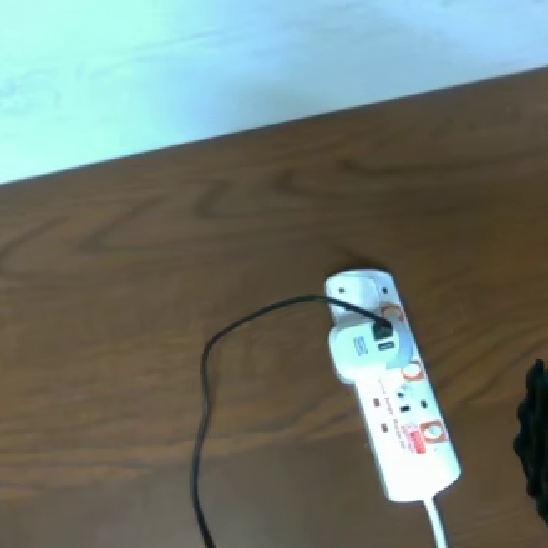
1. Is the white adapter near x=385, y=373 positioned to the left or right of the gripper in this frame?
Right, judging by the image.
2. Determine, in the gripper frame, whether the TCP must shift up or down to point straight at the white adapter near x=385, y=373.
You'd move down.
